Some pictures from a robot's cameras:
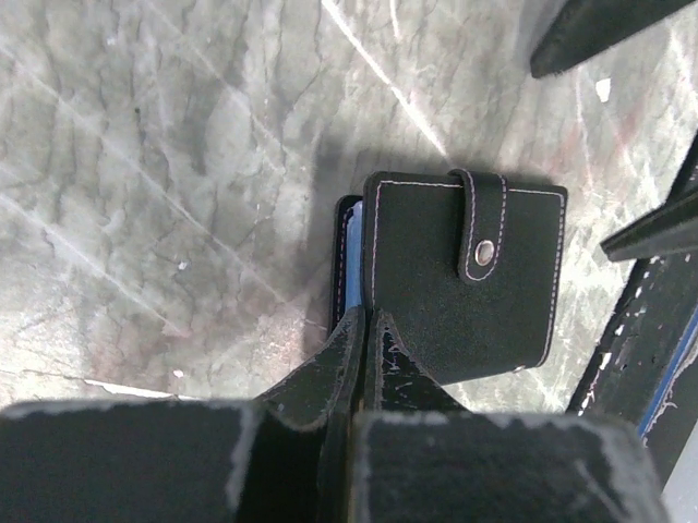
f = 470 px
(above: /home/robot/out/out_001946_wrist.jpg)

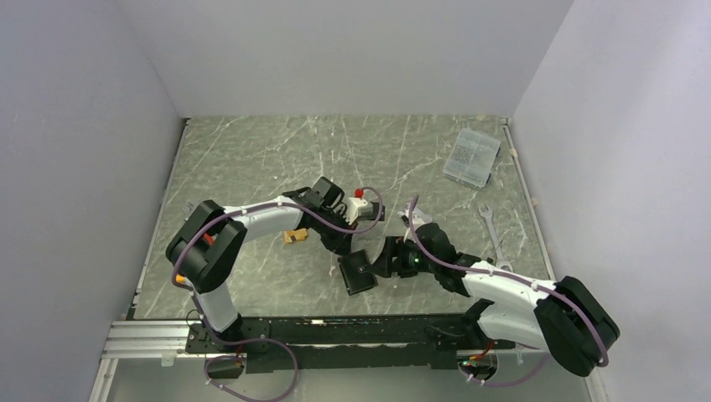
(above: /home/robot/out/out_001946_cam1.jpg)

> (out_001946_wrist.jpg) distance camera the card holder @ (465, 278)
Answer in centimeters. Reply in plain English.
Around 16.4cm.
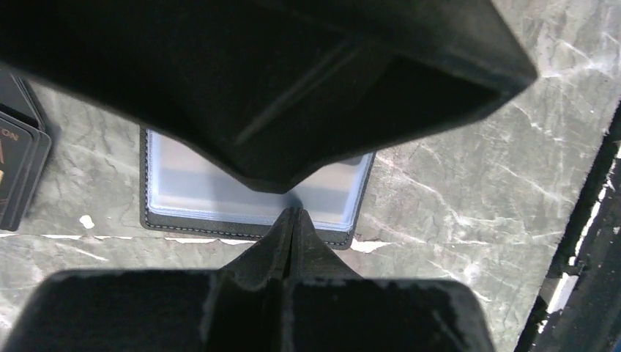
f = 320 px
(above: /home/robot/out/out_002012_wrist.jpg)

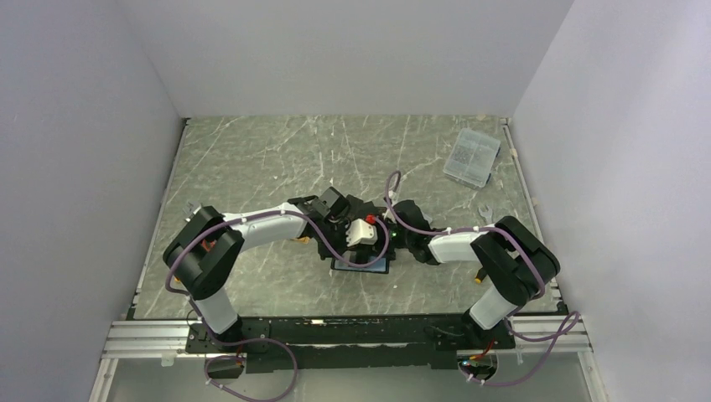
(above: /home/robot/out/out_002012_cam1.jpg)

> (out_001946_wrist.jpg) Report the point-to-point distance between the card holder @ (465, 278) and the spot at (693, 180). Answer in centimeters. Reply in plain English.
approx 16.5cm
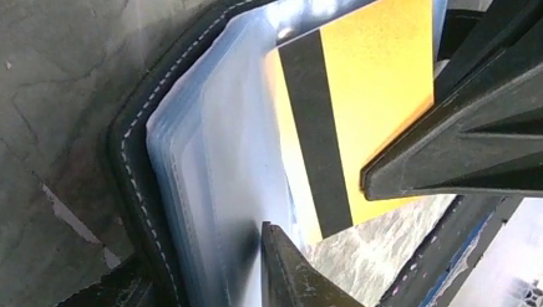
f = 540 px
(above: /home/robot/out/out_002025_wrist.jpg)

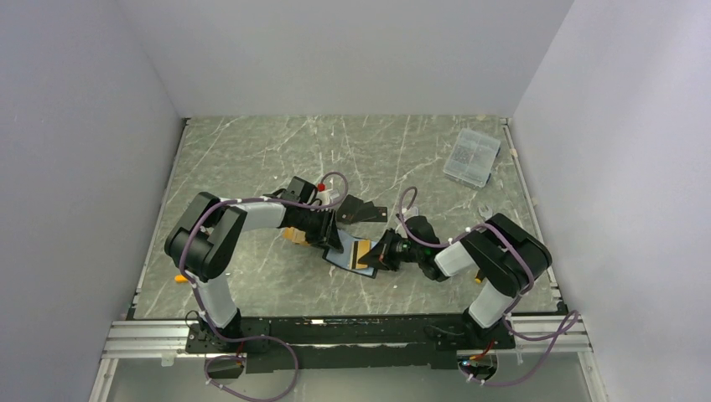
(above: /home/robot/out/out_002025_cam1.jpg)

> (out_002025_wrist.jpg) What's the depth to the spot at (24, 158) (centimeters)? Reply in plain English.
10.6cm.
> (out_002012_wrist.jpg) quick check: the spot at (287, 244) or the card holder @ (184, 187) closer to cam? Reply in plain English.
Pretty sure it's the spot at (287, 244).
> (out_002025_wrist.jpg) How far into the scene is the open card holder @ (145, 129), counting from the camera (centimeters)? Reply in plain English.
The depth is 10.2cm.
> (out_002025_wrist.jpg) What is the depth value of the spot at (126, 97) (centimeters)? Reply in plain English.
Close to 12.0cm.
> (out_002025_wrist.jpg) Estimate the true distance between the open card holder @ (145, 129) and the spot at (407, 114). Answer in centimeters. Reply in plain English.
About 10.2cm, straight-line.
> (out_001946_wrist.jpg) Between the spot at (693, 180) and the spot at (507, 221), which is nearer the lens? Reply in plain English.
The spot at (507, 221) is the nearer one.
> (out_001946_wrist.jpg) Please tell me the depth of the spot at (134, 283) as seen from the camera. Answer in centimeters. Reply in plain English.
It's about 14.7cm away.
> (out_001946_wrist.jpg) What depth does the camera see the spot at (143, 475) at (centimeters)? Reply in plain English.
It's roughly 3.2cm from the lens.
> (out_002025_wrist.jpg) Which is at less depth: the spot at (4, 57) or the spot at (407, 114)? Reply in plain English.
I'd say the spot at (4, 57).
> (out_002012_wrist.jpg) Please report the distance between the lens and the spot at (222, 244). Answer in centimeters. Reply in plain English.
It's 16.3cm away.
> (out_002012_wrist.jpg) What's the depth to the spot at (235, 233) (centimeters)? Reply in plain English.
Depth: 15.9cm.
